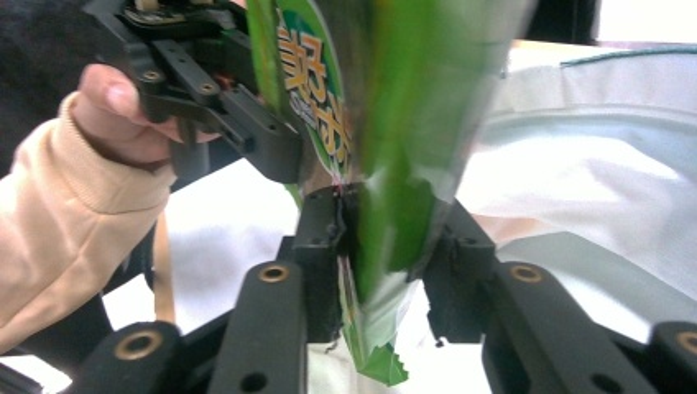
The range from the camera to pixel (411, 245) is 78 millimeters.
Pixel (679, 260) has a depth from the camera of 156 millimeters.
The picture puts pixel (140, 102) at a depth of 151 millimeters.
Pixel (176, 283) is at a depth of 339 millimeters.
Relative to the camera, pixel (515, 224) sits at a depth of 204 millimeters.
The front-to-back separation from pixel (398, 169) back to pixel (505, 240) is 154 millimeters.
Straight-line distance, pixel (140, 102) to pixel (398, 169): 136 millimeters.
